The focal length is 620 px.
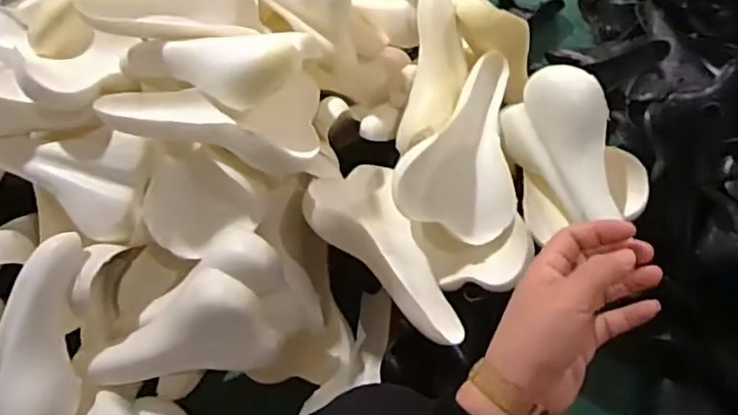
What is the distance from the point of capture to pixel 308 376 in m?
0.860

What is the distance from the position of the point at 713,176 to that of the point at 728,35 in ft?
0.988

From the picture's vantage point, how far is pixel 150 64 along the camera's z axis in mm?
833

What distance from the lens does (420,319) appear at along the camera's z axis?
2.463 ft

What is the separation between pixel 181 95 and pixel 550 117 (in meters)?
0.472

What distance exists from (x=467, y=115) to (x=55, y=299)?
54.7 centimetres

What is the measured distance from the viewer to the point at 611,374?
81.5 cm

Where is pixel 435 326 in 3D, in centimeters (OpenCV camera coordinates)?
(8.4, 14.4, 74.8)

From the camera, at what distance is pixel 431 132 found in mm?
813

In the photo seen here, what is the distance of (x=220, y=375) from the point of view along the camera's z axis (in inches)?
35.83

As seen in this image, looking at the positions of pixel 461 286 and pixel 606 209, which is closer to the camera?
pixel 606 209

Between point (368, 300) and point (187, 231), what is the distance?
26.2cm

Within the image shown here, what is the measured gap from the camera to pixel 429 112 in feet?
2.785

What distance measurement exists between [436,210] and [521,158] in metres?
0.139

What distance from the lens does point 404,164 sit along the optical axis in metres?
0.767

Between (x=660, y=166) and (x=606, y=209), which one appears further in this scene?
(x=660, y=166)

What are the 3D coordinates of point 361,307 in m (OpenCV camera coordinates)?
(-0.007, 0.140, 0.877)

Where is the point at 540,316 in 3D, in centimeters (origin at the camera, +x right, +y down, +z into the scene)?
(10.4, 6.5, 36.6)

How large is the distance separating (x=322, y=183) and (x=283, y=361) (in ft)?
0.876

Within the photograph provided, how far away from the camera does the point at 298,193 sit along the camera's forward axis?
826 millimetres
